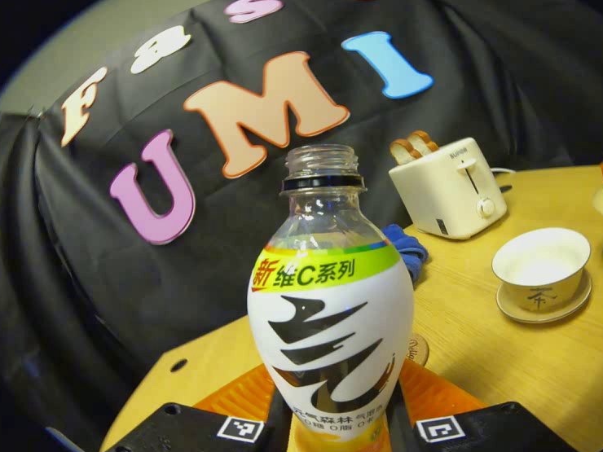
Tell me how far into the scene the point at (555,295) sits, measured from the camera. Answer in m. 0.135 metres
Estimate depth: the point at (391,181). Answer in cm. 72.4 centimetres
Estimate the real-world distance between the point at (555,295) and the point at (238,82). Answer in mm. 886 millimetres
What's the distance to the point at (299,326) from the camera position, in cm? 7.1 centimetres
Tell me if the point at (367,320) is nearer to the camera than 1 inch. nope
